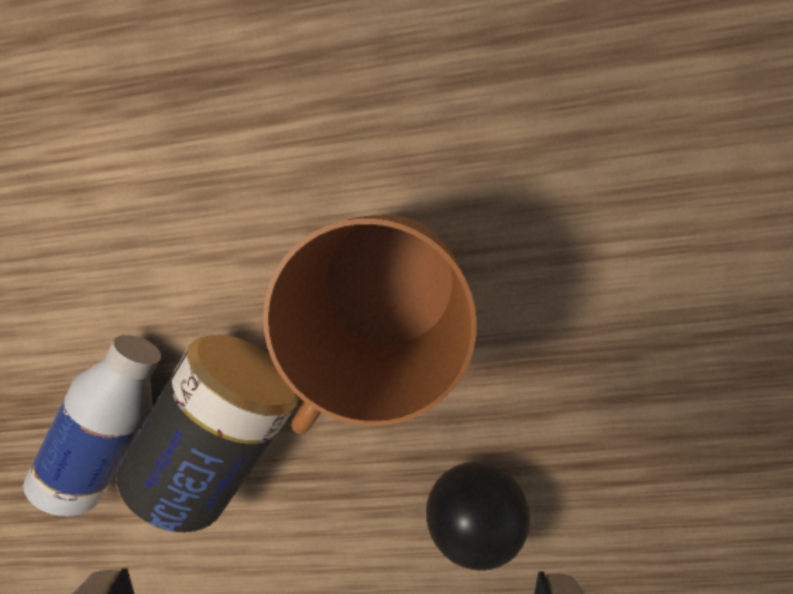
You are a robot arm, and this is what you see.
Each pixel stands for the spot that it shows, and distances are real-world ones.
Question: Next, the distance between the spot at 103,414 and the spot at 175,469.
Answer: 0.066 m

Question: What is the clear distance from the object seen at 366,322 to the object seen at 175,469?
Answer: 0.010 m

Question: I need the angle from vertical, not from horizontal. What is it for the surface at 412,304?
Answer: 90°

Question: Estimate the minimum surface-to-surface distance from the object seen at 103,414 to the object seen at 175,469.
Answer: 0.005 m

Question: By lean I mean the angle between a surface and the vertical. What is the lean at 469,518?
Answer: 56°

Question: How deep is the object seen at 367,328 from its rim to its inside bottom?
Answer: 0.105 m

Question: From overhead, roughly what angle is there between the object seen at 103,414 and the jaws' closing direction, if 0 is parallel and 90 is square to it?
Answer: 57°

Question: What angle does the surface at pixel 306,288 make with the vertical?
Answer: 3°

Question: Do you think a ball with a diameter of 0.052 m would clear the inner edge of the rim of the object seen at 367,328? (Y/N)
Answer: Y

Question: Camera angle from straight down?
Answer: 13°

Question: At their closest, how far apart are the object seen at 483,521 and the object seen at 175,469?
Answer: 0.104 m

